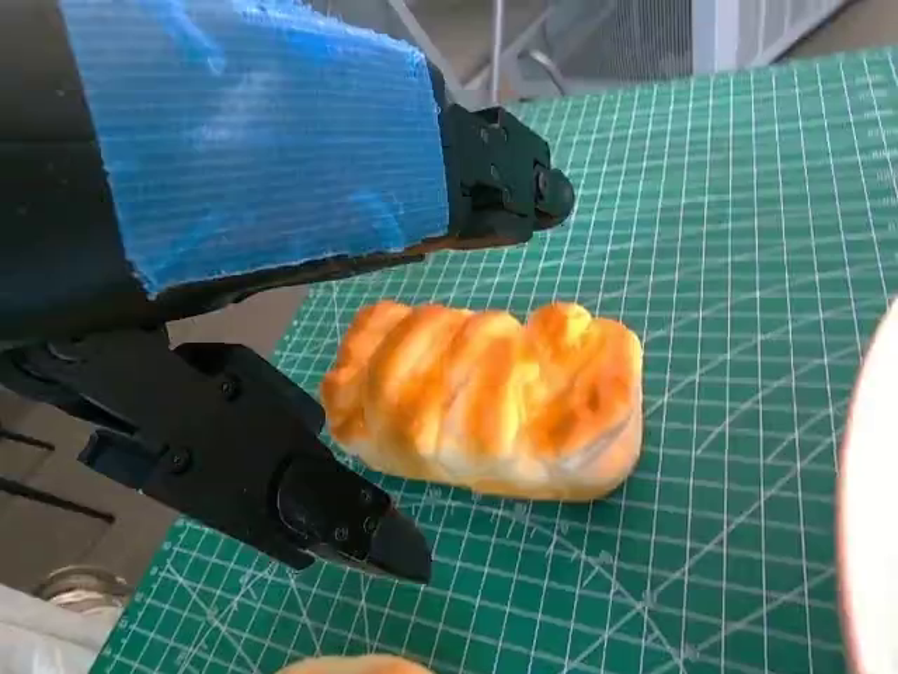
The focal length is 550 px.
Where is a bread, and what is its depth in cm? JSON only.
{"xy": [481, 400], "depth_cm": 17.0}
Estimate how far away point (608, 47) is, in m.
1.32
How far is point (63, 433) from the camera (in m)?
1.62
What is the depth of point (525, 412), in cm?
16.6
